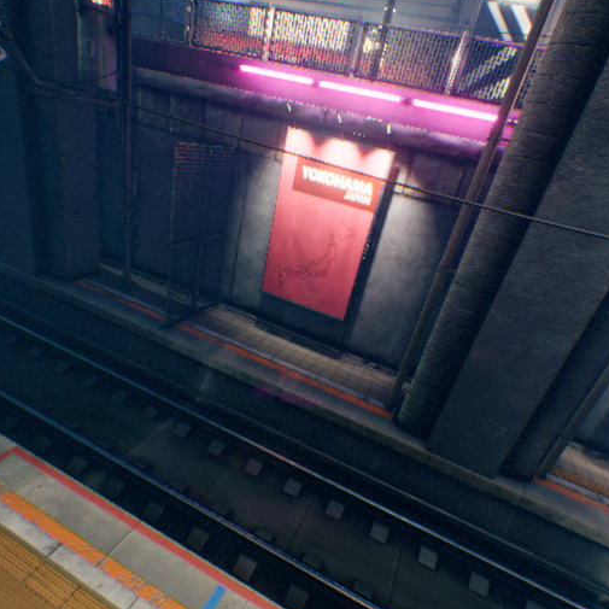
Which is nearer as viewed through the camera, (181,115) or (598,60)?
(598,60)

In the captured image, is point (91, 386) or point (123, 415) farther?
point (91, 386)

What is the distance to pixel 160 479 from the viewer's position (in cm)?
784

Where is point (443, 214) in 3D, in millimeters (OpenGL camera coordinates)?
(3394, 2180, -9598)

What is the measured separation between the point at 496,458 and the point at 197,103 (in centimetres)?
1186

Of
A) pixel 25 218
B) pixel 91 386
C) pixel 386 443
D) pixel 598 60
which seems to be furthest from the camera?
pixel 25 218

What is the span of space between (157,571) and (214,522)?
1.98 metres

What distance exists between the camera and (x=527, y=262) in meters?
6.74

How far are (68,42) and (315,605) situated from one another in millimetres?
13874

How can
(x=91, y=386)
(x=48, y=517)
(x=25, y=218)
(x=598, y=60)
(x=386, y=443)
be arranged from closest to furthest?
1. (x=48, y=517)
2. (x=598, y=60)
3. (x=386, y=443)
4. (x=91, y=386)
5. (x=25, y=218)

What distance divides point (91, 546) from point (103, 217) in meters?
11.7

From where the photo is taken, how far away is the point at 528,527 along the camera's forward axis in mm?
7964

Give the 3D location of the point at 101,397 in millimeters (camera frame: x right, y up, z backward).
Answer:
(-5147, -2382, -9681)

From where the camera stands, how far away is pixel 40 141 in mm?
10952

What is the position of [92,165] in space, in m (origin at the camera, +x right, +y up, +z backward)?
(-6.38, 4.13, -11.94)

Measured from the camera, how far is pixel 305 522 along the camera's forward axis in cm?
760

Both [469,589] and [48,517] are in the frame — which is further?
[469,589]

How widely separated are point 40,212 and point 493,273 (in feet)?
40.8

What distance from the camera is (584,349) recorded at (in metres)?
7.10

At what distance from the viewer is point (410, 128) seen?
30.1 feet

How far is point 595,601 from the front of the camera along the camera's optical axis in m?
7.50

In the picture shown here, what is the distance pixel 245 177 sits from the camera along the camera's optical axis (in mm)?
11416

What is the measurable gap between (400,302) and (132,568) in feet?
27.3
